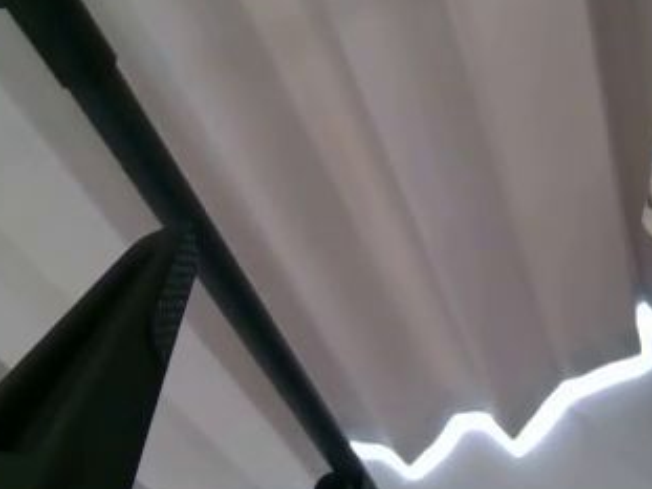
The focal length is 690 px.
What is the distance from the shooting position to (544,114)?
2.904 ft

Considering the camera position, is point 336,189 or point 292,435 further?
point 292,435

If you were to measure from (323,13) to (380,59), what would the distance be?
0.087 meters

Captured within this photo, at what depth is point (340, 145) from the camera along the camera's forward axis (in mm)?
873

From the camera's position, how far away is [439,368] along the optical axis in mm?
1160

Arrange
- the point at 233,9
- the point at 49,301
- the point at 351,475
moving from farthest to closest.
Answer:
the point at 49,301 → the point at 233,9 → the point at 351,475

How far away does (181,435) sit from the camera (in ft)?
3.659

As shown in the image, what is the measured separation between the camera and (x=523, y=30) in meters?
0.809

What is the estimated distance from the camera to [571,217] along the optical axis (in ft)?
3.263

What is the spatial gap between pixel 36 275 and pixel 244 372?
317 millimetres

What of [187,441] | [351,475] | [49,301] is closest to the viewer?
[351,475]

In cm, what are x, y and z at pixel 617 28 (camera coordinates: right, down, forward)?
(36.7, -27.3, 82.6)

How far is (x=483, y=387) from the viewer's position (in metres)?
1.167

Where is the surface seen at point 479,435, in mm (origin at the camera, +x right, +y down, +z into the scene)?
(282, 353, 1216)

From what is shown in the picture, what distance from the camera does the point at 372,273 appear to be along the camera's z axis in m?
1.013

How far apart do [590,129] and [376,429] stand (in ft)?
2.121

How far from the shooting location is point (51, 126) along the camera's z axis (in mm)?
770

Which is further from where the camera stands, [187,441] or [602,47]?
[187,441]

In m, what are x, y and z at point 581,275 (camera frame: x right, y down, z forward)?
(0.418, 0.053, 1.071)

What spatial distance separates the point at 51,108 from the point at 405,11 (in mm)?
402

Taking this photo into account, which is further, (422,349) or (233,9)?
(422,349)

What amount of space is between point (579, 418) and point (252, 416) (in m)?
0.577

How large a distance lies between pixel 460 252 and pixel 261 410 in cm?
39.9
